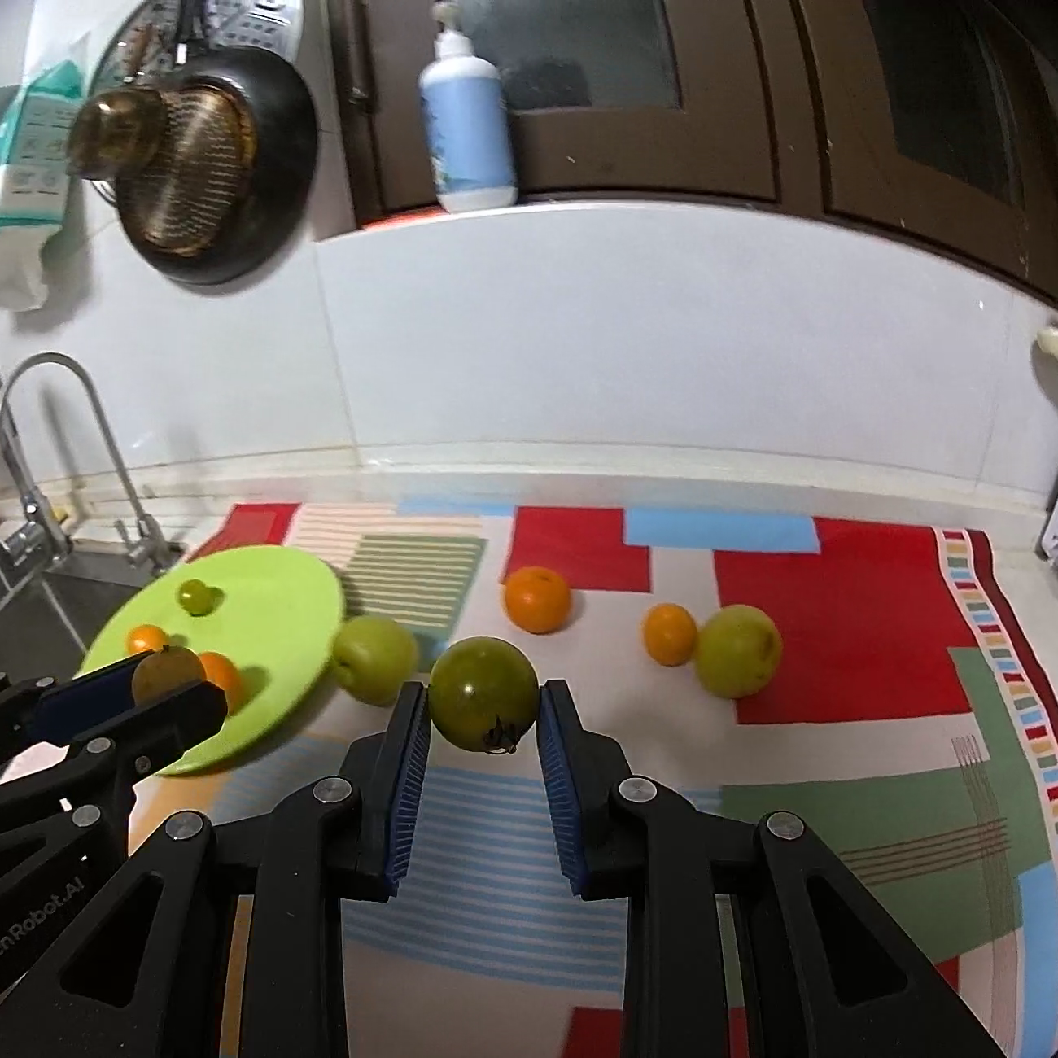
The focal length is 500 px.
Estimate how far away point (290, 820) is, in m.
0.068
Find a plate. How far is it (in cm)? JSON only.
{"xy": [281, 587], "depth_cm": 35.7}
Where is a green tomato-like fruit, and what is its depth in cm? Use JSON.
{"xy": [482, 702], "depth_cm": 10.8}
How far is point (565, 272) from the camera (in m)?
0.306
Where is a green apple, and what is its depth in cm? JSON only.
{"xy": [376, 657], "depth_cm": 25.1}
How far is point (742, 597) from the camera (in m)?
0.305
